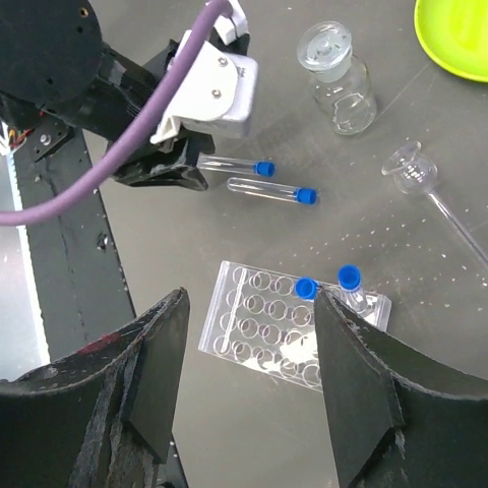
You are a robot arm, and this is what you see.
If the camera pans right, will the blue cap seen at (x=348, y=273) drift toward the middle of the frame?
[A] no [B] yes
[B] yes
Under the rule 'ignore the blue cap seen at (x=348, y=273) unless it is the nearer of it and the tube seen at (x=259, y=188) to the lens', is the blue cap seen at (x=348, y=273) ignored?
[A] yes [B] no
[B] no
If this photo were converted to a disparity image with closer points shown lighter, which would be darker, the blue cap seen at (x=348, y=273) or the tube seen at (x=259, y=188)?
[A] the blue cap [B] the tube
[B] the tube
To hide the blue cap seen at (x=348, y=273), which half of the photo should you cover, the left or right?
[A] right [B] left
[A] right
